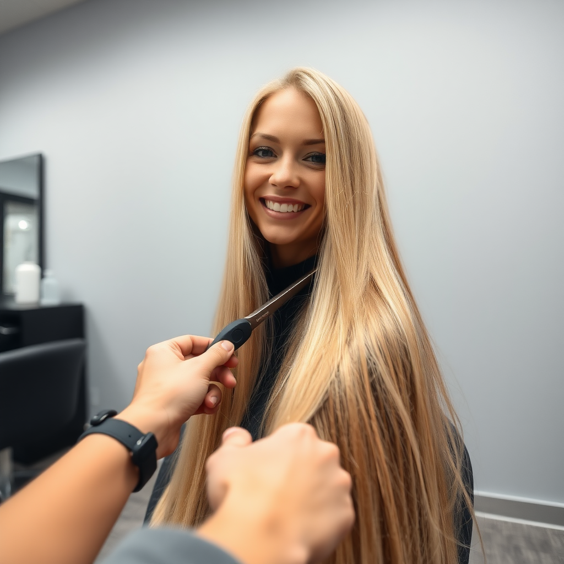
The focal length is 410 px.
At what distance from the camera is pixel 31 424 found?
1.71 metres

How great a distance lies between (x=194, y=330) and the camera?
2.33 meters

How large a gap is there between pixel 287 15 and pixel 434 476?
213cm

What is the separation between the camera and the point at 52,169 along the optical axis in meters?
2.73

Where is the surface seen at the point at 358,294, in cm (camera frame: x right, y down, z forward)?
(13, 2, 72)

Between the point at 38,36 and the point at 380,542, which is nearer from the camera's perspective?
the point at 380,542

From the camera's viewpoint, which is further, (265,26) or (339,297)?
(265,26)

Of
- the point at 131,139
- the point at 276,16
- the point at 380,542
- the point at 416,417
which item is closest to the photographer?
the point at 380,542

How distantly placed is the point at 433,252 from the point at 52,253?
241 centimetres

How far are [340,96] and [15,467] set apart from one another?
2674 millimetres

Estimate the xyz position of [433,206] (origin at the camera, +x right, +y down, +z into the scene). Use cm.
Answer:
(67, -33, 181)

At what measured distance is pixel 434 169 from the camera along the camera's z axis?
1797 millimetres

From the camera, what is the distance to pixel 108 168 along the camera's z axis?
2.54 m

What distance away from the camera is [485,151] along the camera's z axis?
1.73 metres

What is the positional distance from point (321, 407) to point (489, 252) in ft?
4.80

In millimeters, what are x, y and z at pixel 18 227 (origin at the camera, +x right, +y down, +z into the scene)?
(-1813, -377, 2812)

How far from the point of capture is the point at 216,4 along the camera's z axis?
2.17 m

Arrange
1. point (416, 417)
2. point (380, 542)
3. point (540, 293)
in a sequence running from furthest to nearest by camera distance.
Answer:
point (540, 293) > point (416, 417) > point (380, 542)

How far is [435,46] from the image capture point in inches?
69.4

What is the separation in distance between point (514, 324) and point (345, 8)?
5.30 ft

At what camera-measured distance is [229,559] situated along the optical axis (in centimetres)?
27

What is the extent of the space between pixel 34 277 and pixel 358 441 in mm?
2599

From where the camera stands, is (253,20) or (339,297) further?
(253,20)
